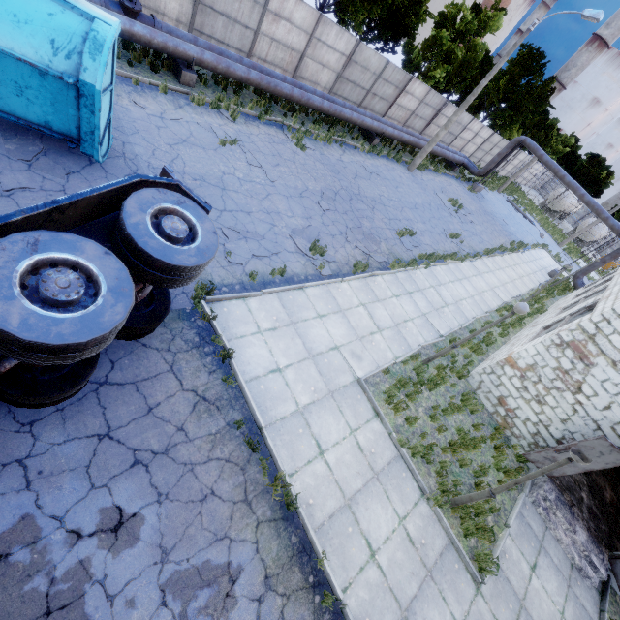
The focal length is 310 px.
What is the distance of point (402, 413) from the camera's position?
27.4 feet

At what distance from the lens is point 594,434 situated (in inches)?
338

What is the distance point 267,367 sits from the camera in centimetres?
696

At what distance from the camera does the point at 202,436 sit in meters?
5.50

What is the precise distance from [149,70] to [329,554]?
51.1 feet

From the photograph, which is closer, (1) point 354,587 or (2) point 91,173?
(1) point 354,587

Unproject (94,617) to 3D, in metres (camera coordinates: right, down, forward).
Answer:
(-2.62, 3.74, 3.77)

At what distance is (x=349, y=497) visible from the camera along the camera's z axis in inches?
247

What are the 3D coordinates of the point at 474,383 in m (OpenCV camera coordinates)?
(5.67, 2.53, 10.70)

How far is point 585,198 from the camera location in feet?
77.2

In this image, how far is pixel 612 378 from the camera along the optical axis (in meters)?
8.12

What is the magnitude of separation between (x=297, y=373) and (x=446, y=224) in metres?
16.3

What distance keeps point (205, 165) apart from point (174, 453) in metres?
8.54

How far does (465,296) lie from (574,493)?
8.15 m

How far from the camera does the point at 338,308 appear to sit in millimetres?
9383

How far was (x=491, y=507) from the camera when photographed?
295 inches

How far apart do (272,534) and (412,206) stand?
1718cm

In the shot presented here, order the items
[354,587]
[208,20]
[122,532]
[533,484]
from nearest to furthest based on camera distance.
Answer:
[122,532], [354,587], [533,484], [208,20]

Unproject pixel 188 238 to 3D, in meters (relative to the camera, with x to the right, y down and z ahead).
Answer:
(-1.75, -1.03, 4.47)

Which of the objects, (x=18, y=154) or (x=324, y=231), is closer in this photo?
(x=18, y=154)

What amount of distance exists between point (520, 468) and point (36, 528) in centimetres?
1134

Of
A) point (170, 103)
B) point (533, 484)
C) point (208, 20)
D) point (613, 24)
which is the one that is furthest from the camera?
point (613, 24)
